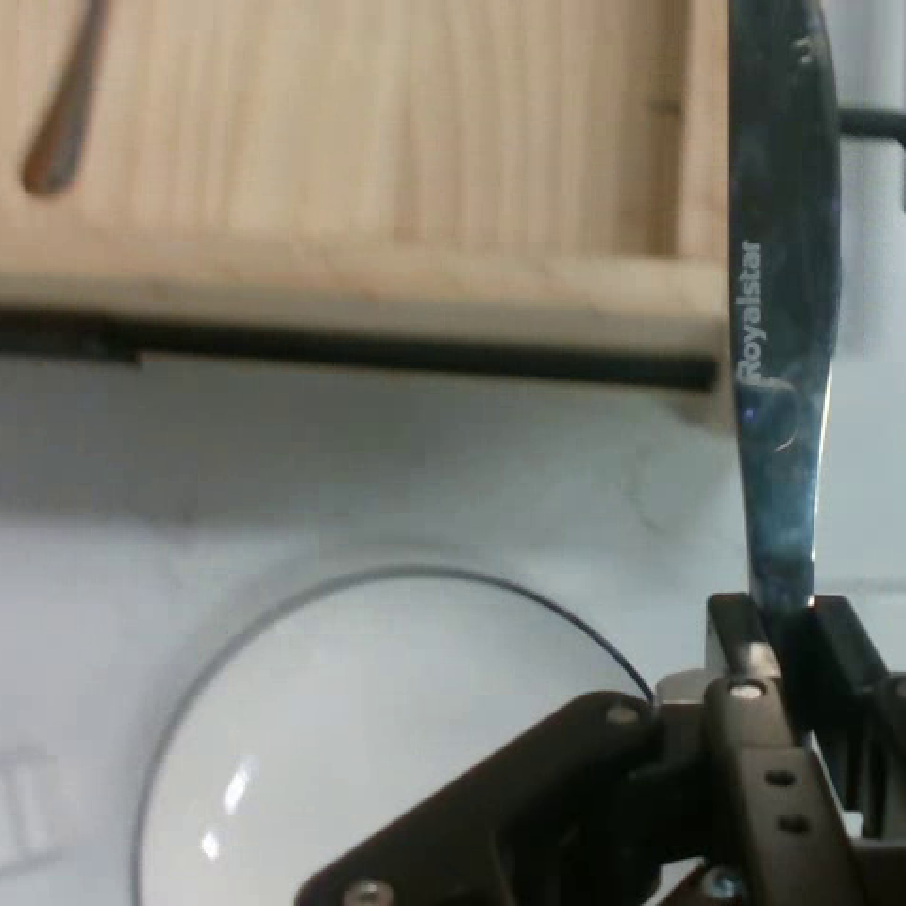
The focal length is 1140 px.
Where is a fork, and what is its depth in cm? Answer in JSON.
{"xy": [63, 114], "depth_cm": 43.2}
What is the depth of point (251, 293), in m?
0.304
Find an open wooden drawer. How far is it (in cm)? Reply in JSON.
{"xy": [367, 284], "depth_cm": 29.7}
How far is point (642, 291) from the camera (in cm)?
29.2
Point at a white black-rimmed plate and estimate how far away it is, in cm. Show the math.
Pixel: (367, 755)
Edge pixels: (140, 847), (541, 604)
Apparent size = sqrt((541 - 140)**2 + (847 - 604)**2) = 469 px
True size ~ 14.4 cm
Distance from the camera = focal length * true size / apparent size = 1140 * 14.4 / 469 = 35.0 cm
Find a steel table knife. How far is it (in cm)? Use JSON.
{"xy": [780, 321], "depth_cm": 17.2}
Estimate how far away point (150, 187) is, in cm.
42.0
